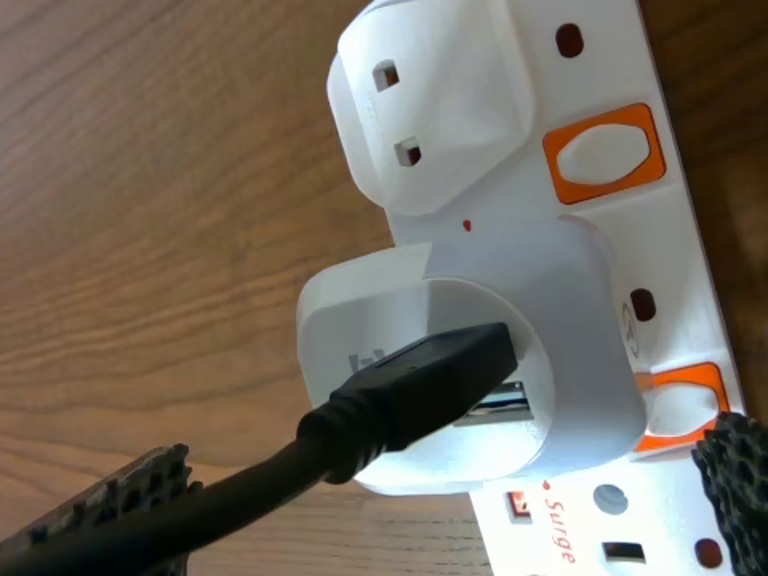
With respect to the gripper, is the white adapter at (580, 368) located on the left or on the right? right
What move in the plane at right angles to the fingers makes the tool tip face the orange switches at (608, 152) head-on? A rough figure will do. right by 1 inch; up by 2 inches
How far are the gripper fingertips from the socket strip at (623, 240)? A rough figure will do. 2 inches
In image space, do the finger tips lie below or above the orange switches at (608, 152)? below
